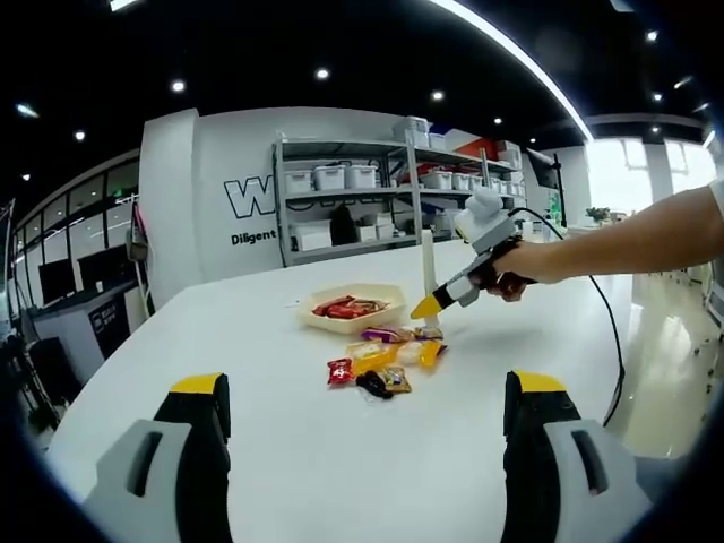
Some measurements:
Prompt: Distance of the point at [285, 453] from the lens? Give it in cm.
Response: 15.1 cm or so.

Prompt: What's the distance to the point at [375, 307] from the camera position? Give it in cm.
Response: Somewhere near 43.4 cm.

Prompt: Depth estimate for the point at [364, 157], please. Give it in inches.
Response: Maybe 117.7 in.

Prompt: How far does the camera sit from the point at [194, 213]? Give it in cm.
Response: Somewhere near 209.0 cm.

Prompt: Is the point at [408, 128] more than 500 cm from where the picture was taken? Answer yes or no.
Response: no

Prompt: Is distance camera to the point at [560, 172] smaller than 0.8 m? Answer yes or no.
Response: no

